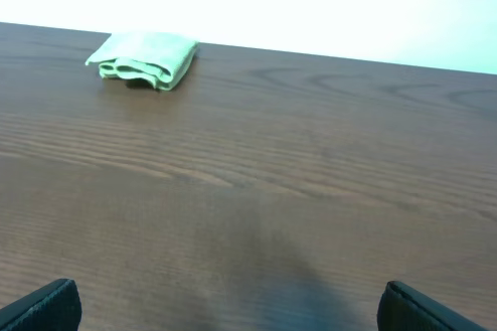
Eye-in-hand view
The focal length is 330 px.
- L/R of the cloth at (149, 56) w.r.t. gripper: left
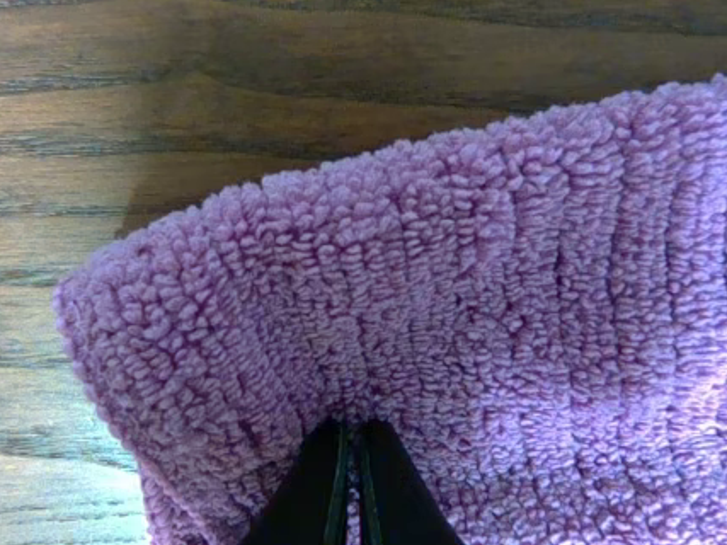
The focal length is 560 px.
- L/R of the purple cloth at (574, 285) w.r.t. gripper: right
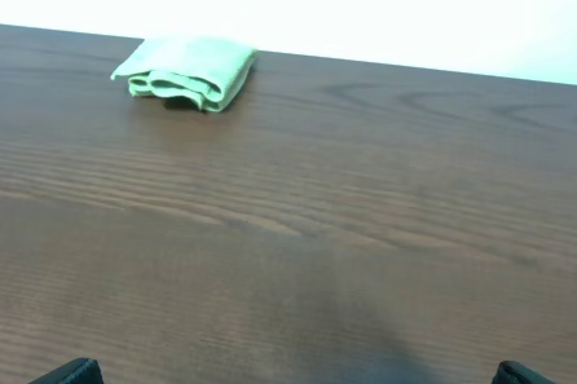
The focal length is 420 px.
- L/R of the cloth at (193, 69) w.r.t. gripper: left
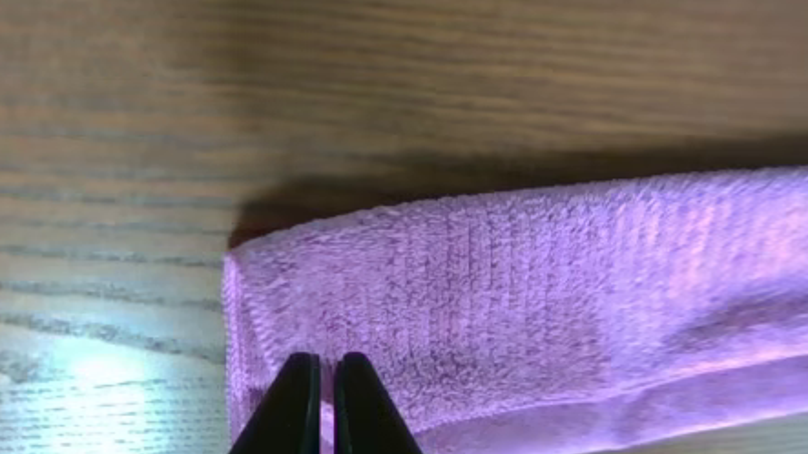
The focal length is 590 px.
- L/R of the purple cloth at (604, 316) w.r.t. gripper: right
